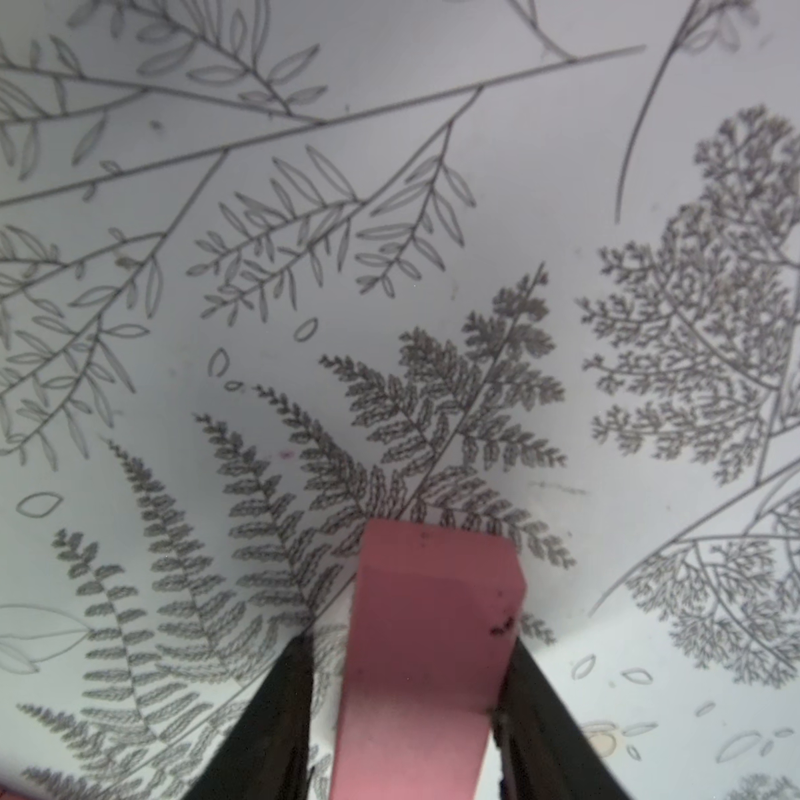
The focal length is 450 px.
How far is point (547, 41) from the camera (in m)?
0.068
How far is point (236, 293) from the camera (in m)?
0.079
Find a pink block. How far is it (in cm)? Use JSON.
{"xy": [438, 579], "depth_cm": 7.6}
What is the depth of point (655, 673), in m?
0.100
